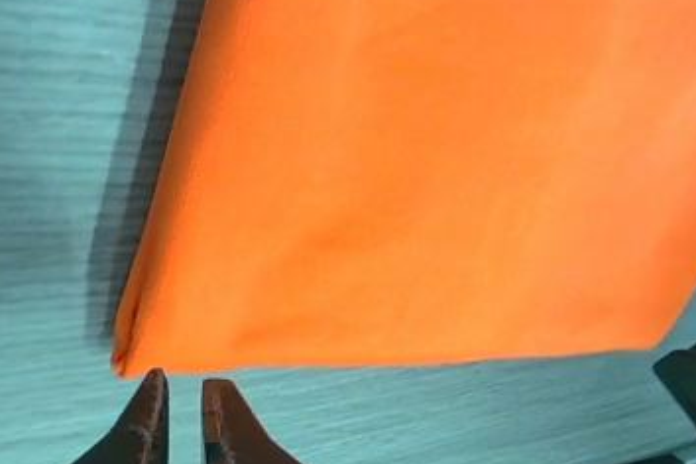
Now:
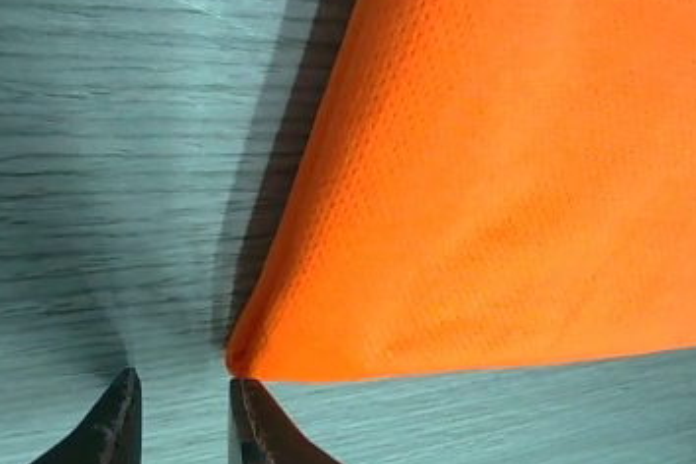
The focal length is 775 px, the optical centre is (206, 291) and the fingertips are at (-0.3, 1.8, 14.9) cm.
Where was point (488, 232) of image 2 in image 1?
[315, 240]
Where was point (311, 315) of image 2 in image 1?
[175, 309]
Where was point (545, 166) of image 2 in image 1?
[354, 185]
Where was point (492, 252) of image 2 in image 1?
[321, 257]
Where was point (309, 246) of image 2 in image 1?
[168, 248]
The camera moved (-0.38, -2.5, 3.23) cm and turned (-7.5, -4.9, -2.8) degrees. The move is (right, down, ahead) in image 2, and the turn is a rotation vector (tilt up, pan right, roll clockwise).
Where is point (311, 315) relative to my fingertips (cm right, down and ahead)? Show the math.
Same point in image 1: (175, 309)
Lens distortion: small
Without the rotation = (175, 309) rotated by (7.5, 4.9, 2.8) degrees = (243, 207)
Shift in y = 207 - 315 = -108 px
Pixels from centre = 207 - 291 = -84 px
Depth = (focal length * move down - pixels from centre * move ahead) / shift = (775 * (-2.5) - (-84) * 3.23) / (-108) = (-1937.5 - (-271.32)) / (-108) = -1666.18 / (-108) = 15.4 cm
Right of the camera = (x - centre x) * depth / focal length = (311 - 206) * 15.4 / 775 = 2.1 cm
Down from the camera = (y - centre y) * depth / focal length = (315 - 291) * 15.4 / 775 = 0.5 cm
Offset = (right, down, depth) - fingertips = (2.1, 0.5, 15.4) - (-0.3, 1.8, 14.9) = (2.4, -1.3, 0.5) cm
Would closing now pinch that exact spot? maybe
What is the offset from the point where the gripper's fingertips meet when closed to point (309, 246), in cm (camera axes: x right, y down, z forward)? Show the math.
Same point in image 1: (168, 248)
Lens distortion: small
Without the rotation = (168, 248) rotated by (7.5, 4.9, 2.8) degrees = (239, 145)
Shift in y = 145 - 246 = -101 px
Pixels from centre = 145 - 291 = -146 px
Depth = (focal length * move down - pixels from centre * move ahead) / shift = (775 * (-2.5) - (-146) * 3.23) / (-101) = (-1937.5 - (-471.58)) / (-101) = -1465.92 / (-101) = 14.5 cm
Right of the camera = (x - centre x) * depth / focal length = (309 - 206) * 14.5 / 775 = 1.9 cm
Down from the camera = (y - centre y) * depth / focal length = (246 - 291) * 14.5 / 775 = -0.8 cm
Offset = (right, down, depth) - fingertips = (1.9, -0.8, 14.5) - (-0.3, 1.8, 14.9) = (2.2, -2.6, -0.4) cm
Would closing now pinch that exact spot? no
